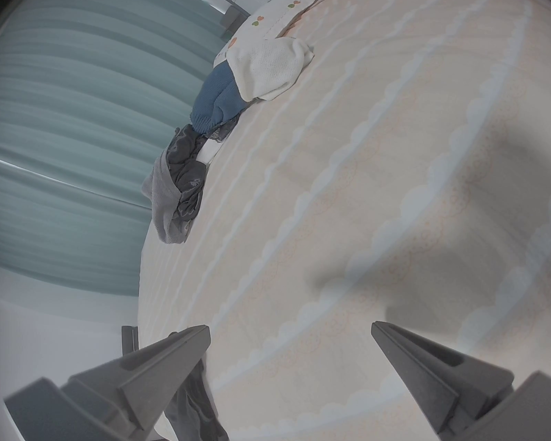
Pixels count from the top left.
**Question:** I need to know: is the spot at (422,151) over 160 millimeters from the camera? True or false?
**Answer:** False.

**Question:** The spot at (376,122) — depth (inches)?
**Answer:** Roughly 5.1 inches.

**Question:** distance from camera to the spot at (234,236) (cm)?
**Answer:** Roughly 24.0 centimeters.

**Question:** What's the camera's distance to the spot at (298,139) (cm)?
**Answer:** Roughly 19.8 centimeters.

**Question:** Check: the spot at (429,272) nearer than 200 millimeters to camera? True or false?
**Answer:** True.

